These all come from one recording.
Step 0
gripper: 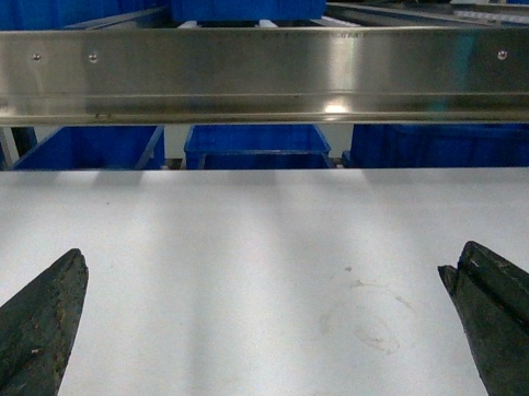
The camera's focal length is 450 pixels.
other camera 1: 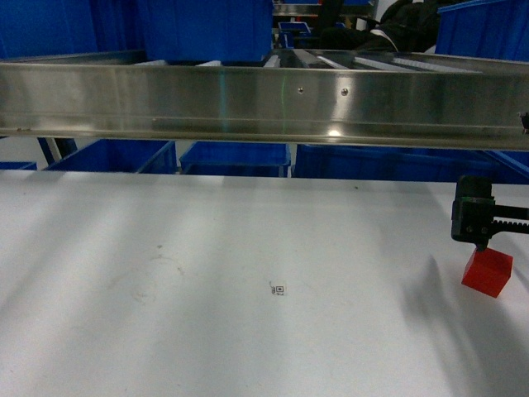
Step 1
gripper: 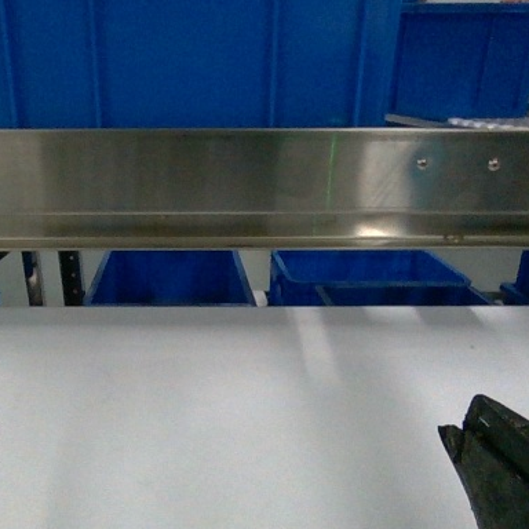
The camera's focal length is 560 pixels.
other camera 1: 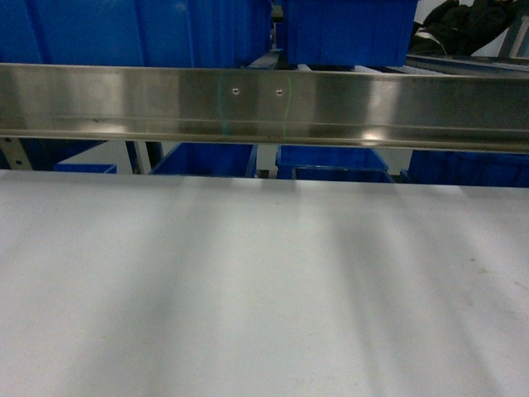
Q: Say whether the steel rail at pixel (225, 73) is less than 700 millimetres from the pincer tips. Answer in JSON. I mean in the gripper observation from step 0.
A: {"value": true}
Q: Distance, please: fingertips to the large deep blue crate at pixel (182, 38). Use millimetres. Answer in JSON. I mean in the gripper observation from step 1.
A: {"value_mm": 386}
